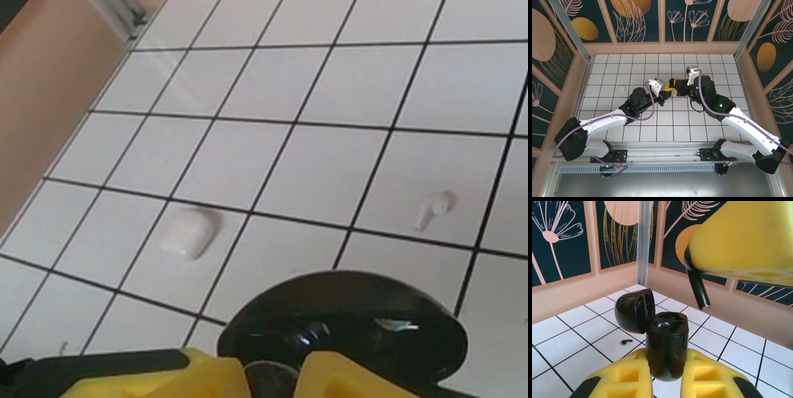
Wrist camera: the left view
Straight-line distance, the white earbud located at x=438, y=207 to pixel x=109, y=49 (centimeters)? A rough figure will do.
59 cm

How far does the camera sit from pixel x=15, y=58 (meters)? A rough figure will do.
0.80 m

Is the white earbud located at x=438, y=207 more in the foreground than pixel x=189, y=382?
No

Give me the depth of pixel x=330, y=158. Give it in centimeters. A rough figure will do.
57 cm

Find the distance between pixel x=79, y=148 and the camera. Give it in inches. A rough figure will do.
30 in

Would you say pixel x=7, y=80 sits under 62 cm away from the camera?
No

